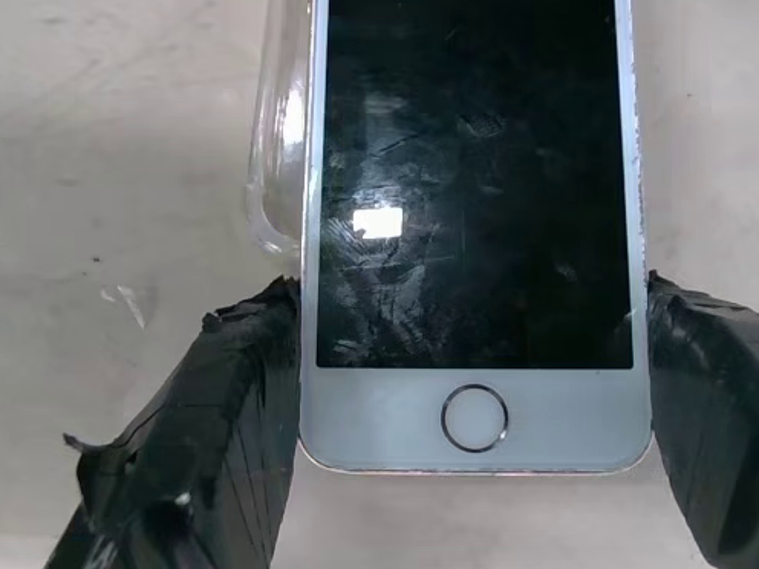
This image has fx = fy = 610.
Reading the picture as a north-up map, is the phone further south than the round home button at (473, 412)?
No
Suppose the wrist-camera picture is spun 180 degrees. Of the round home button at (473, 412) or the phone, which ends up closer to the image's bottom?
The phone
